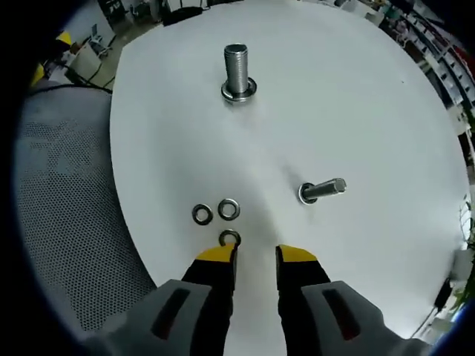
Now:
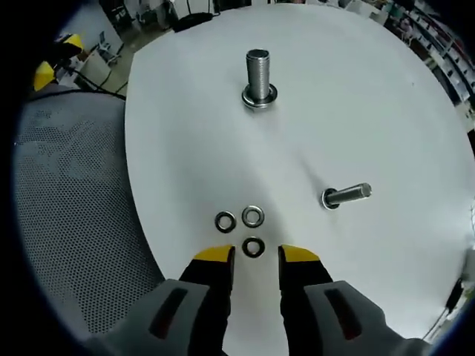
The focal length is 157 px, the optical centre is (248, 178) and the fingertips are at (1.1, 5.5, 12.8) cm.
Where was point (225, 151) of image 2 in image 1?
[203, 145]
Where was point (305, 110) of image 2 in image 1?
[285, 105]
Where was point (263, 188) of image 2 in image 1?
[242, 182]
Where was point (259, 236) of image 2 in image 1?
[235, 229]
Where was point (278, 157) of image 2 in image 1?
[256, 151]
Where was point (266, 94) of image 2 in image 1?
[245, 88]
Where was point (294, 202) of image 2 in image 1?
[270, 196]
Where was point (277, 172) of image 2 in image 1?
[255, 166]
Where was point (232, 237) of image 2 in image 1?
[209, 230]
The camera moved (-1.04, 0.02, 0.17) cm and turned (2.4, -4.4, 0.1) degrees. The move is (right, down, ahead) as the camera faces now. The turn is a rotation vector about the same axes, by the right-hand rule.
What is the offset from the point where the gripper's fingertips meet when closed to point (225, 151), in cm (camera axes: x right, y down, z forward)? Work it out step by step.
Same point in image 1: (203, 145)
Lens distortion: small
With the camera's turn undone = (203, 145) rotated by (-2.4, 4.4, -0.1) degrees = (216, 152)
Disparity in x = 216 - 225 = -9 px, too small to triangulate
Depth by eye: about 15.2 cm
Right of the camera = (x - centre x) * depth / focal length = (225 - 248) * 15.2 / 157 = -2.2 cm
Down from the camera = (y - centre y) * depth / focal length = (151 - 178) * 15.2 / 157 = -2.6 cm
Offset = (right, down, depth) - fingertips = (-2.2, -2.6, 15.2) - (1.1, 5.5, 12.8) = (-3.3, -8.1, 2.4) cm
Would closing now pinch that exact spot? no
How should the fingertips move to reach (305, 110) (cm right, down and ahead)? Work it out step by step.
Same point in image 1: (285, 105)
Lens distortion: too large to triangulate
Depth by eye: about 15.6 cm
Right of the camera: about 6.3 cm
Down from the camera: about -7.5 cm
Offset = (right, down, depth) - fingertips = (6.3, -7.5, 15.6) - (1.1, 5.5, 12.8) = (5.2, -13.0, 2.8) cm
Would closing now pinch that exact spot? no
